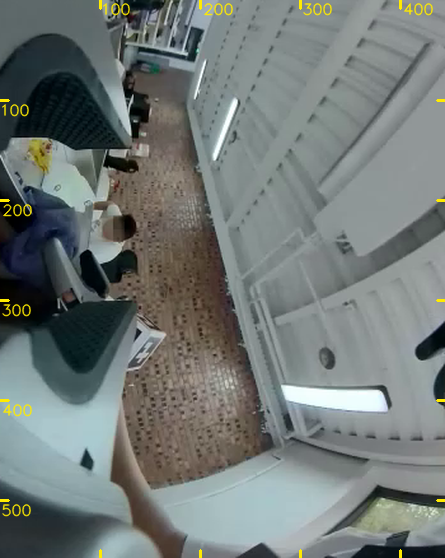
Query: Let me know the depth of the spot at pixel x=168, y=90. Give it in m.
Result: 3.59 m
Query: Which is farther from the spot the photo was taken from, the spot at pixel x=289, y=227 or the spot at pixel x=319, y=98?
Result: the spot at pixel x=289, y=227
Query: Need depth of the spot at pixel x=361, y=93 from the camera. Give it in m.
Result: 0.95 m
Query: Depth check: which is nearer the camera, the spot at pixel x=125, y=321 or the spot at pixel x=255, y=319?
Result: the spot at pixel x=125, y=321
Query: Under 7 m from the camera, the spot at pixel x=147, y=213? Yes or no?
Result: yes
